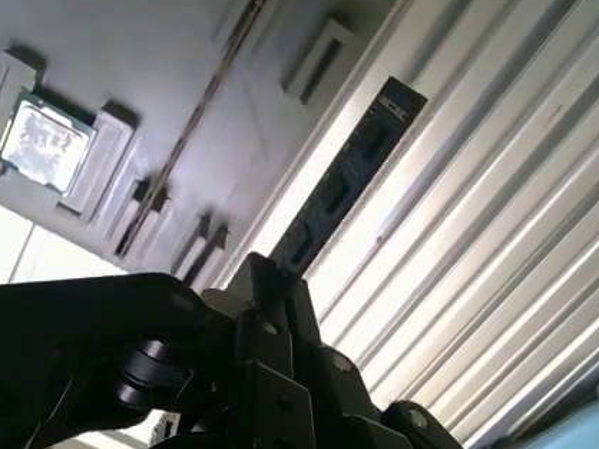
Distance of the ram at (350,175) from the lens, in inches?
5.3 inches
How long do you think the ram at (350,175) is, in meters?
0.052 meters
